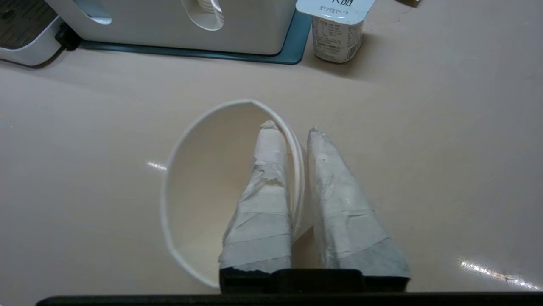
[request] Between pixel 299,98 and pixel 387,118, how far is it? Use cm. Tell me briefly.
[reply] The distance separating pixel 387,118 and pixel 299,98 is roughly 8.3 cm.
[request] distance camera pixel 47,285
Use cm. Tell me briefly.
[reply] The range from the camera to pixel 47,285 is 22.5 cm.
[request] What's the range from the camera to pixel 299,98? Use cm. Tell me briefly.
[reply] Relative to the camera, pixel 299,98 sits at a depth of 27.0 cm.
